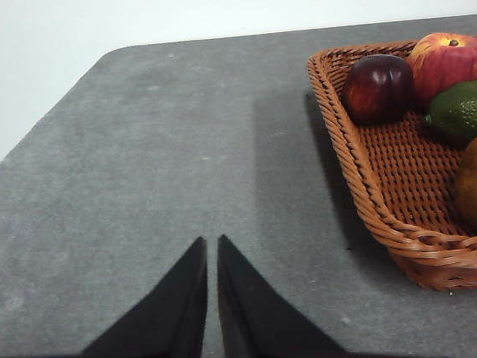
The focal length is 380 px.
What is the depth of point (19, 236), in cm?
31.7
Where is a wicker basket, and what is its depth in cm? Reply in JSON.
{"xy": [398, 172], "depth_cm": 31.2}
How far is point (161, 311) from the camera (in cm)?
8.0
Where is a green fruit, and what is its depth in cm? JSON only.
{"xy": [452, 116], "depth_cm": 30.9}
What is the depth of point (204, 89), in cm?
53.1
